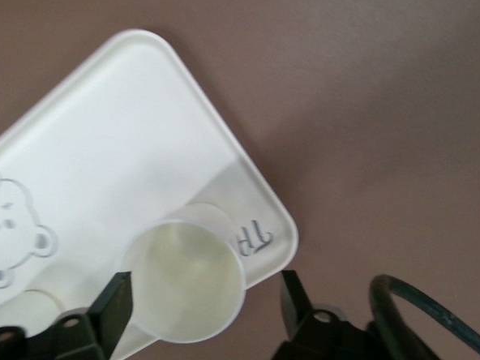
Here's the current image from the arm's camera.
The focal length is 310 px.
Does the robot need to move its hand up or down, as its camera sees things, to point at the tray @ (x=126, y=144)?
(A) up
(B) down
(A) up
Along the gripper's forward direction, how far do the fingertips have left to the tray?
(A) 99 mm
(B) 206 mm
(A) 99 mm
How far would the fingers have to move in a straight line to touch the cup @ (x=182, y=260)?
(A) 44 mm
(B) 63 mm
(C) 91 mm
(C) 91 mm
Identify whether the tray is left or right of the gripper in the image.
(A) right
(B) left
(B) left
